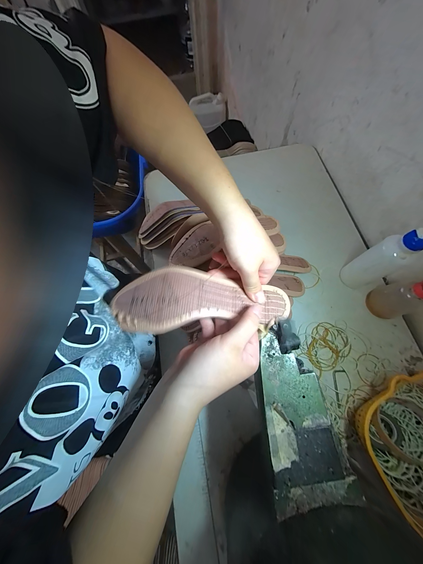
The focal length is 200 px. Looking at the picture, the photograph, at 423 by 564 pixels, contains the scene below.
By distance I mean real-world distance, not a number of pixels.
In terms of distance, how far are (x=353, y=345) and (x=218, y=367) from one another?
35.5 centimetres

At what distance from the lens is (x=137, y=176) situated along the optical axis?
66.9cm

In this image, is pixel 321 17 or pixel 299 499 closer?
pixel 299 499

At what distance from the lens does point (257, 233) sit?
0.219 m

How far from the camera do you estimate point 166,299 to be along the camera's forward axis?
9.34 inches

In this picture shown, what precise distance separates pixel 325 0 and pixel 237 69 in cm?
83.4

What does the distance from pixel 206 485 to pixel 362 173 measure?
71.4 centimetres

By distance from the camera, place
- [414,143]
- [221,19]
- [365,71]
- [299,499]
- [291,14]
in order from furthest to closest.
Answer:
[221,19], [291,14], [365,71], [414,143], [299,499]

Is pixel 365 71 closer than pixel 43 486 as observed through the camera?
No

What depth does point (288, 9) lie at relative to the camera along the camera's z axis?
61.9 centimetres

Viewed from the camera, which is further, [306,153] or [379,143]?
[306,153]

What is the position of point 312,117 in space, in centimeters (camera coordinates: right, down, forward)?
(29.6, -48.1, 58.5)

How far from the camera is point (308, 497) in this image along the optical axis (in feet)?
0.645

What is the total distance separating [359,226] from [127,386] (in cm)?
59.6

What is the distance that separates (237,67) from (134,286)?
4.857 feet

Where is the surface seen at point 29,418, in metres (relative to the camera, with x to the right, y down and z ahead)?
(-0.142, 0.107, 0.157)

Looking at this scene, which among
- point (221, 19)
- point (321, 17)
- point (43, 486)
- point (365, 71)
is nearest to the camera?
point (43, 486)

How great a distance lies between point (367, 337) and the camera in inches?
16.18

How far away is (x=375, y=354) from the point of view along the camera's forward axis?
1.303 ft

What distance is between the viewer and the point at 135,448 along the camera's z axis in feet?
0.637

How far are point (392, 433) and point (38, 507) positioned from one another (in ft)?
1.450

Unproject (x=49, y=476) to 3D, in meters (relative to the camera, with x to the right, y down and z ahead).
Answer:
(-0.136, 0.163, 0.168)

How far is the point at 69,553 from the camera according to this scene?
6.35 inches
